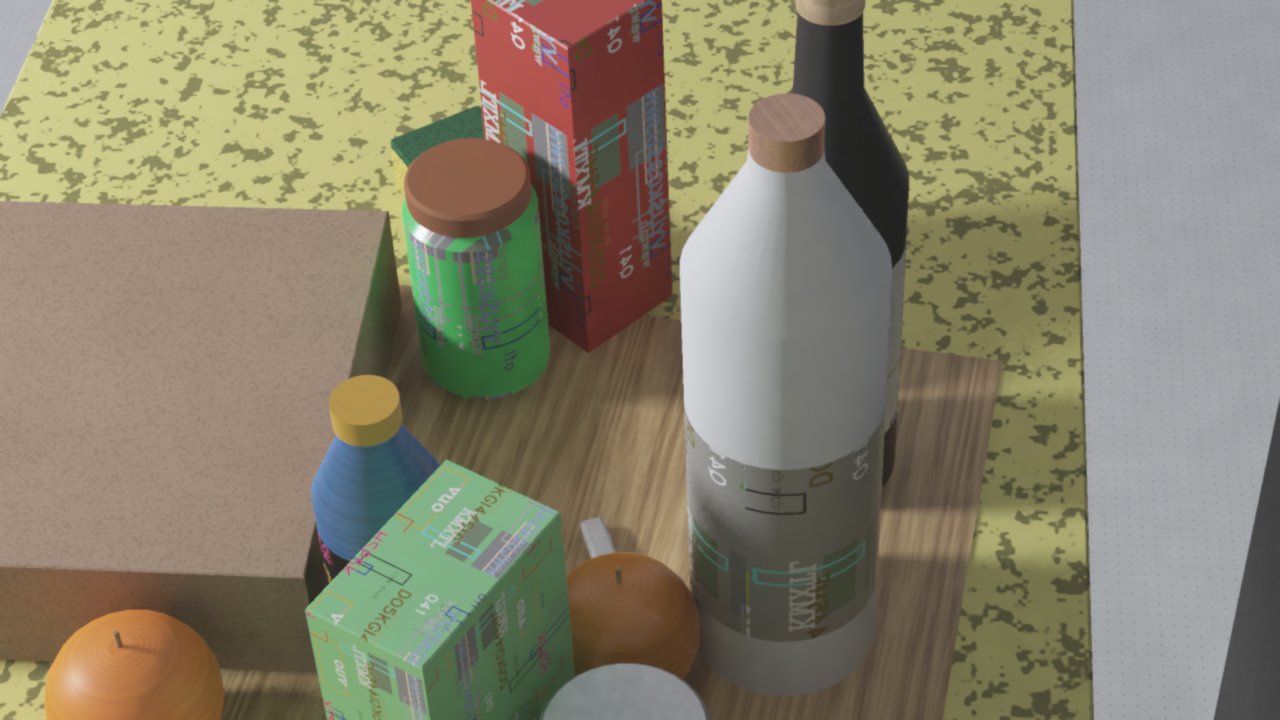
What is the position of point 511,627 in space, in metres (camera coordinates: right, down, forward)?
(-0.053, 0.111, 1.036)

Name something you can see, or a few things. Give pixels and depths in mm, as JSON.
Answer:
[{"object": "bottle", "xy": [785, 412], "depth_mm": 1035}]

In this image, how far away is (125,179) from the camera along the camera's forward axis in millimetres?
1455

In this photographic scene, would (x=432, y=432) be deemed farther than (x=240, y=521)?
Yes

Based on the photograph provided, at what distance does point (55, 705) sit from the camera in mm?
1108

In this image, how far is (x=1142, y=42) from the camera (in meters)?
2.954

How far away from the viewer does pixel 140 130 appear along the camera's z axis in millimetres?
1487

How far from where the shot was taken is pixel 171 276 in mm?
1287

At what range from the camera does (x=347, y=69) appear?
1522 millimetres

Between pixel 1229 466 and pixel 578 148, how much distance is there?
4.553 ft

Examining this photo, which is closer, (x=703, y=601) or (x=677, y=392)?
(x=703, y=601)

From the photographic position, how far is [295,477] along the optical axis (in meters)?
1.182

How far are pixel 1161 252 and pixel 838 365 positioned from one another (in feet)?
5.710

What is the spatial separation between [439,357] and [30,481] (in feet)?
0.731

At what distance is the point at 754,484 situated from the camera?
1.069 m

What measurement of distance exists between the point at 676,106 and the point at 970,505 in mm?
356

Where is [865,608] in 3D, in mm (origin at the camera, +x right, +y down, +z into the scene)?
(104, 115, 1155)

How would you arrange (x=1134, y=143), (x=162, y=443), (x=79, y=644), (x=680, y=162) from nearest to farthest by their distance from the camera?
1. (x=79, y=644)
2. (x=162, y=443)
3. (x=680, y=162)
4. (x=1134, y=143)
